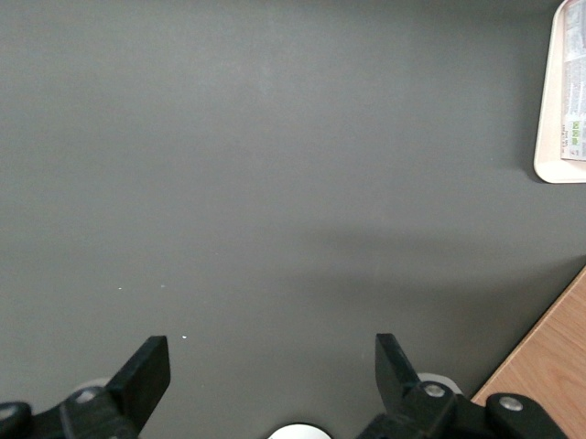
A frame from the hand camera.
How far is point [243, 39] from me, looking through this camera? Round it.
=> Around 54cm.
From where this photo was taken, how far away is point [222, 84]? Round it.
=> Around 55cm.
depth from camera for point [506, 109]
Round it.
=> Around 54cm.
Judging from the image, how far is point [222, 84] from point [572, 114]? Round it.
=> Around 53cm.
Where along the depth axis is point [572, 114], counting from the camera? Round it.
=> Around 53cm.
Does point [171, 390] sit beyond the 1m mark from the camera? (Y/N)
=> N.
